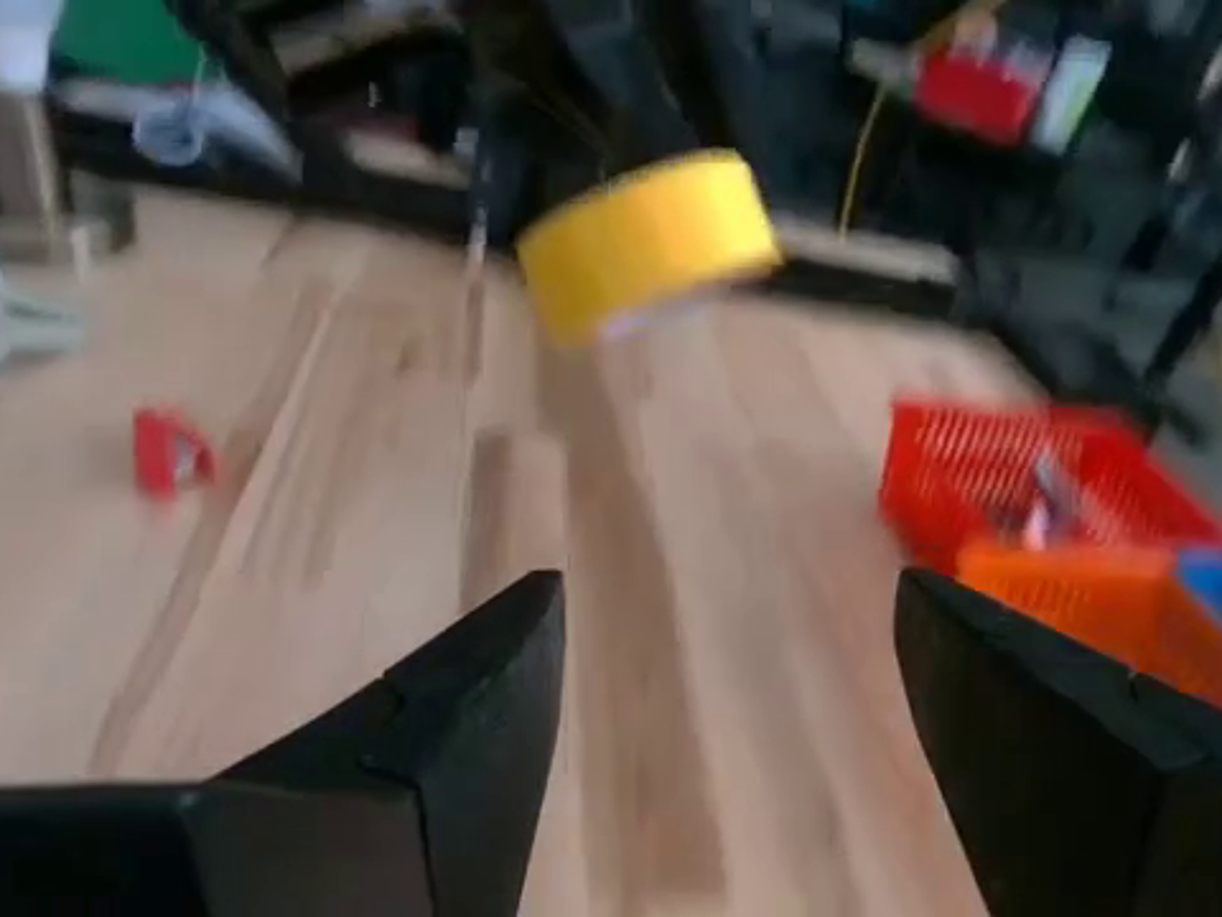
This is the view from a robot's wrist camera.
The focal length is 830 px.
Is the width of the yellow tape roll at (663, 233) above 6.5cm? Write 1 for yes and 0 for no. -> 0
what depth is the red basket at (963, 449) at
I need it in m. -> About 0.443m.
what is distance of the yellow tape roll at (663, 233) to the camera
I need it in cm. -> Estimated at 18.8cm.
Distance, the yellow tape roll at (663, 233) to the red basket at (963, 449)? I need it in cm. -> ~30.4cm
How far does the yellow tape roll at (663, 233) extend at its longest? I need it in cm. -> About 6.1cm.
